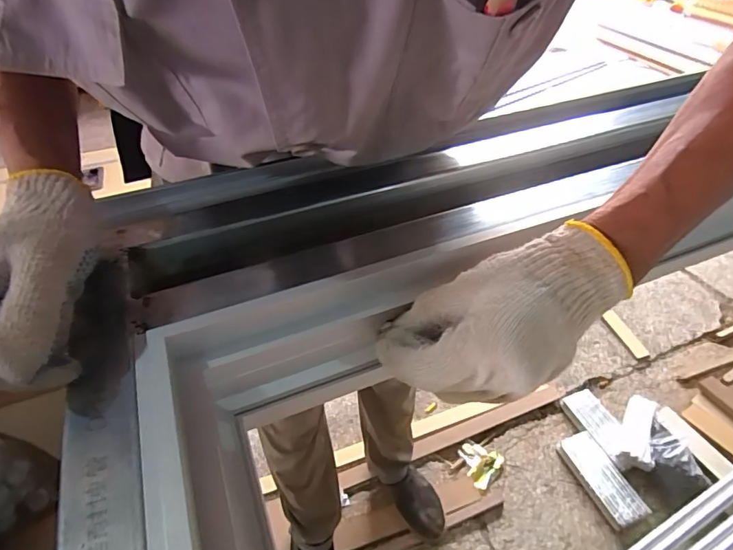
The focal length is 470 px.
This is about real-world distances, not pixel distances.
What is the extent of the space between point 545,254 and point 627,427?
1.23m

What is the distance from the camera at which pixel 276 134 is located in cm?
26.4

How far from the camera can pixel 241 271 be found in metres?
0.38

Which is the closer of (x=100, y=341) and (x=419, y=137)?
(x=100, y=341)

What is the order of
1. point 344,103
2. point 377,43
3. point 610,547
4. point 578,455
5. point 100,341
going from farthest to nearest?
point 578,455 > point 610,547 > point 100,341 > point 344,103 > point 377,43

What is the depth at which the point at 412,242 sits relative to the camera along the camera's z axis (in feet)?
1.35

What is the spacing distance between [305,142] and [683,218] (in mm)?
224

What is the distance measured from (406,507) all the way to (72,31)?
3.671 feet

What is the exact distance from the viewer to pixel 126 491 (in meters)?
0.21

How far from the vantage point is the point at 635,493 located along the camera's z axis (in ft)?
3.74

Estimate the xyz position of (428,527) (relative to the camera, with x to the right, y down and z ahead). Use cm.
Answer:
(14.1, 58.0, 106.8)

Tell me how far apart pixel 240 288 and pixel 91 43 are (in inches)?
8.17

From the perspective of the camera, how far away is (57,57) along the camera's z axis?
0.23 m

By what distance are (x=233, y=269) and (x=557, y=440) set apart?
118.6 centimetres

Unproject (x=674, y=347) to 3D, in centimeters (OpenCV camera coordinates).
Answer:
(100.4, 23.7, 151.6)

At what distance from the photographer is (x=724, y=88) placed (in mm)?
274

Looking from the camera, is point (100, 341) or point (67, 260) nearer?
point (67, 260)

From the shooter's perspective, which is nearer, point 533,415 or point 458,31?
point 458,31

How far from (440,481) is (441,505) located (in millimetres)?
74

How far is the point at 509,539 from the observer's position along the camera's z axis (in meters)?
1.09

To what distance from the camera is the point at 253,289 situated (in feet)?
1.30

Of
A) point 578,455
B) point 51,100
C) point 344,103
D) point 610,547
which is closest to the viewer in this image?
point 344,103

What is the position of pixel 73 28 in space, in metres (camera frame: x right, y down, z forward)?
(-0.136, -0.115, 0.219)
